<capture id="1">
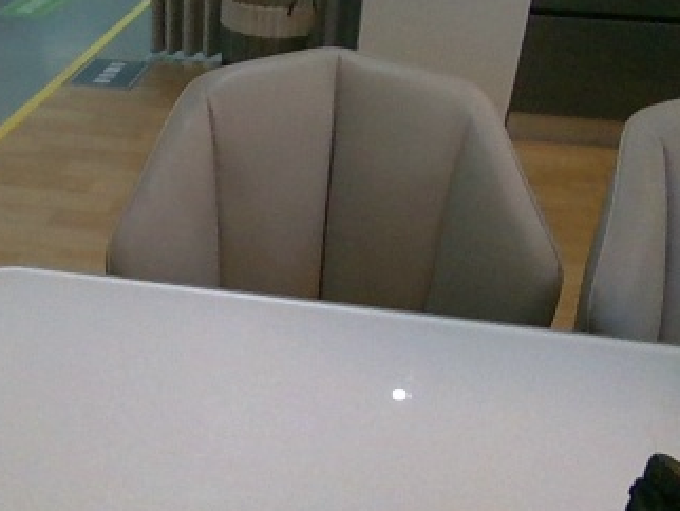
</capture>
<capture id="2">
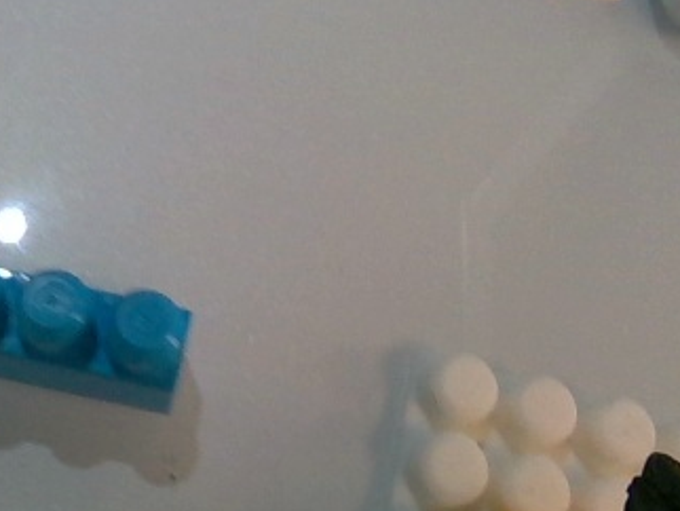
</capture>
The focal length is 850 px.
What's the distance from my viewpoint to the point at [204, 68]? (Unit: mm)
396 mm
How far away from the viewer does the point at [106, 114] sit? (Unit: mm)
372 mm
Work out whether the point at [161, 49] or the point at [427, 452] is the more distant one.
the point at [161, 49]
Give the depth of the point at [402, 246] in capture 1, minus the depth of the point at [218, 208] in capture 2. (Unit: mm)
513 mm
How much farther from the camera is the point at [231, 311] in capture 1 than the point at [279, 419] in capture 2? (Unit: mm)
496 mm
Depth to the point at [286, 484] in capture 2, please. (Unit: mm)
317 mm
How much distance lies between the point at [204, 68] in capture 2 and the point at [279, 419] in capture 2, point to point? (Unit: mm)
171 mm
